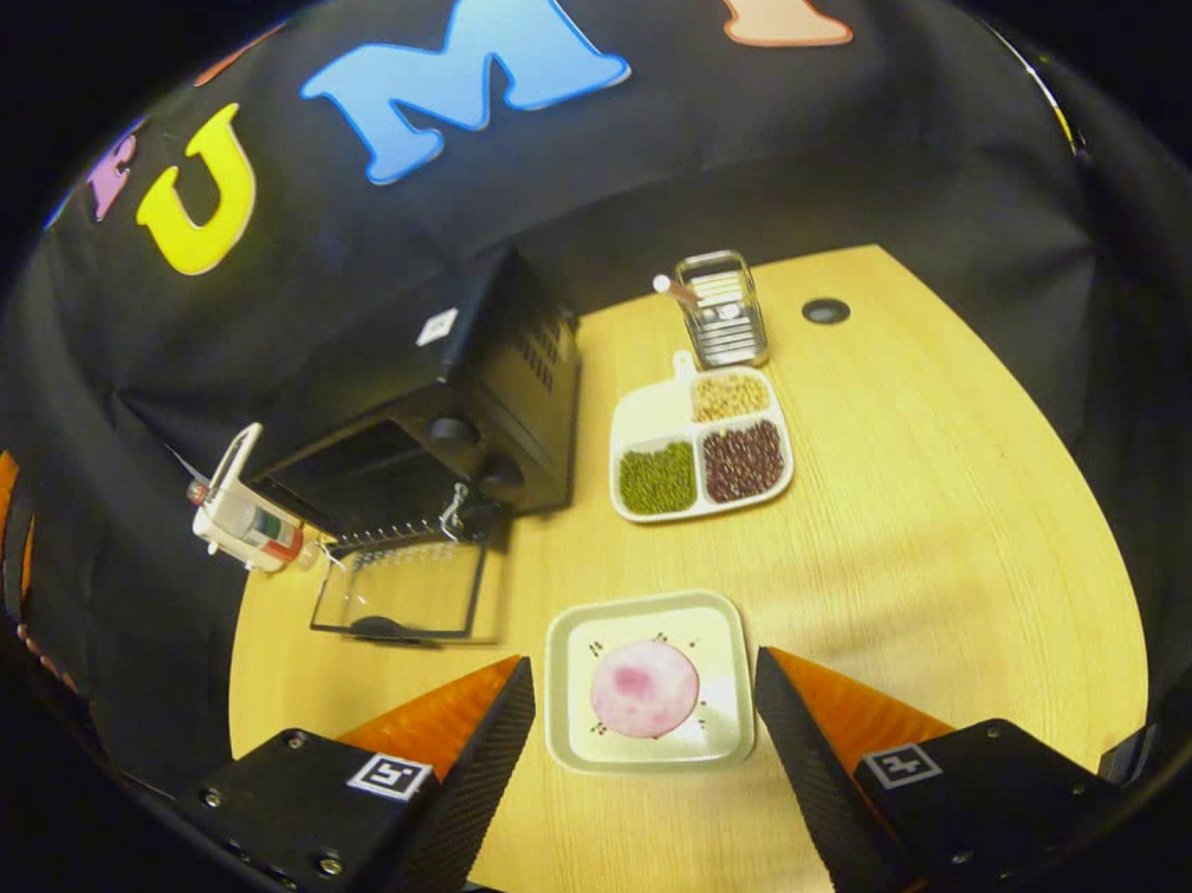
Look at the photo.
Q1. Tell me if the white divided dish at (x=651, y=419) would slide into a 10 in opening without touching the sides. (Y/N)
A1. Y

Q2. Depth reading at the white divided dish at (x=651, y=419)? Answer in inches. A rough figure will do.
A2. 16

